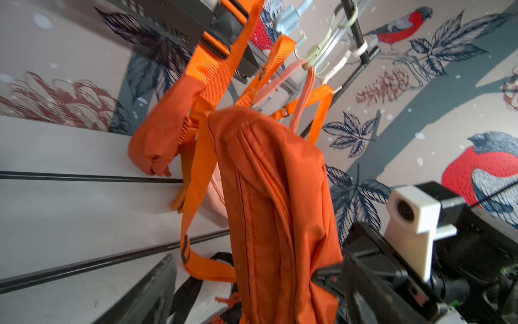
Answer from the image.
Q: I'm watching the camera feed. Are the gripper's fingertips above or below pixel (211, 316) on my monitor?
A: above
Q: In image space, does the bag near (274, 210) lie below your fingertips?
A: no
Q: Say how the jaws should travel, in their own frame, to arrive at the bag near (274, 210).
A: right: 1.6 cm, down: 3.3 cm, forward: 7.3 cm
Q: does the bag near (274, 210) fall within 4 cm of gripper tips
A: no
